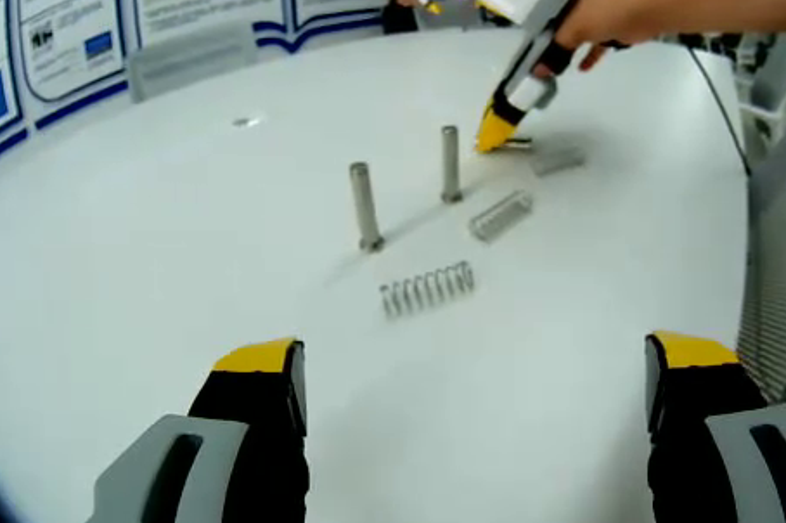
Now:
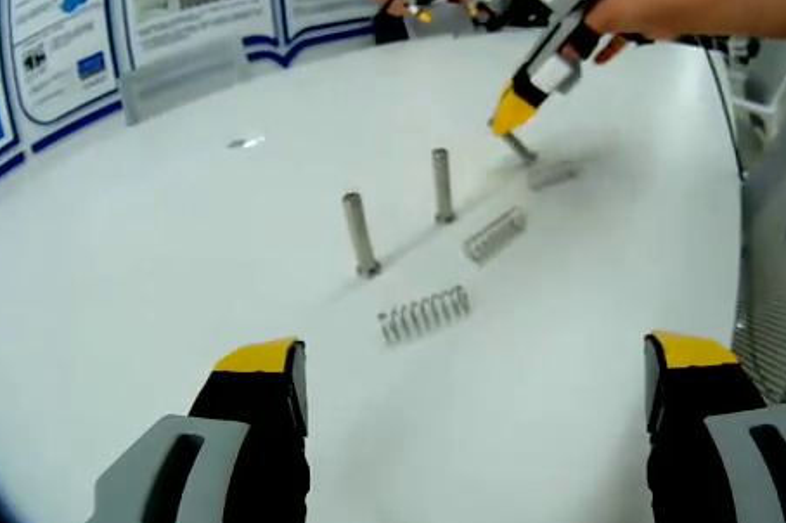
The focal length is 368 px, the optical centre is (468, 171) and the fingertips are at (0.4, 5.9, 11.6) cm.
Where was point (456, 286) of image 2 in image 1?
[461, 262]
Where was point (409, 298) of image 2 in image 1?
[413, 272]
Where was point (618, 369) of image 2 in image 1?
[618, 365]
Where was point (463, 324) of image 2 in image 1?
[467, 302]
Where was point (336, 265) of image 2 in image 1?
[338, 240]
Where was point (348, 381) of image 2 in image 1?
[348, 357]
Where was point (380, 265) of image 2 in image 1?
[383, 240]
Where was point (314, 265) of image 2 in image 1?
[315, 242]
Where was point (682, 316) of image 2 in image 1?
[685, 311]
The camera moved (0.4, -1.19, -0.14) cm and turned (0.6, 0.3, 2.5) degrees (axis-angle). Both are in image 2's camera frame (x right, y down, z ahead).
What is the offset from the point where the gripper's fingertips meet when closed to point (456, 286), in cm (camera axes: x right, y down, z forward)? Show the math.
Match in image 1: (461, 262)
Lens distortion: too large to triangulate
Estimated depth ≈ 20.5 cm
Right of the camera ≈ -0.7 cm
Down from the camera ≈ 6.7 cm
Offset = (right, down, depth) - fingertips = (-0.7, 6.7, 20.5) - (0.4, 5.9, 11.6) = (-1.1, 0.8, 8.9) cm
Would the fingertips close on that exact spot? no
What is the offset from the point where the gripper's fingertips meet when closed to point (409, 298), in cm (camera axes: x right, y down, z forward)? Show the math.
Match in image 1: (413, 272)
Lens distortion: too large to triangulate
Estimated depth ≈ 21.2 cm
Right of the camera ≈ -3.6 cm
Down from the camera ≈ 7.8 cm
Offset = (right, down, depth) - fingertips = (-3.6, 7.8, 21.2) - (0.4, 5.9, 11.6) = (-4.0, 1.9, 9.6) cm
Would the fingertips close on that exact spot? no
